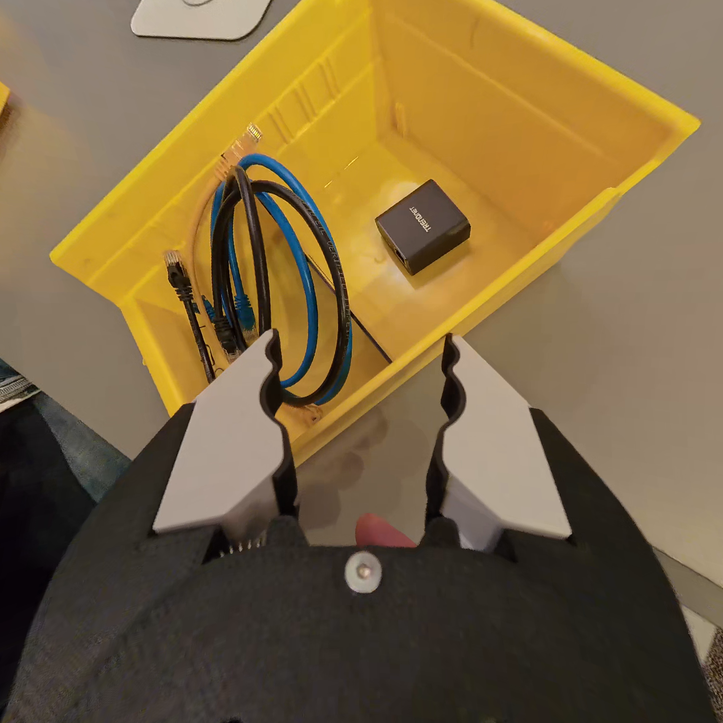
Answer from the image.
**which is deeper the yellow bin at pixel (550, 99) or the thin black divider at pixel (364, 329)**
The thin black divider.

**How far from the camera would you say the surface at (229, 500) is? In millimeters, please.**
~64 millimeters.

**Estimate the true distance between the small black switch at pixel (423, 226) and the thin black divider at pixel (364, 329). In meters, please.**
~0.084 meters.

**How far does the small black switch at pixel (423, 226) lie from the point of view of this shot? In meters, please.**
~0.217 meters.

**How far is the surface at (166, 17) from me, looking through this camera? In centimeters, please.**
~39.9 centimeters.

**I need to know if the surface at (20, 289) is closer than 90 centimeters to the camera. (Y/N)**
Y.

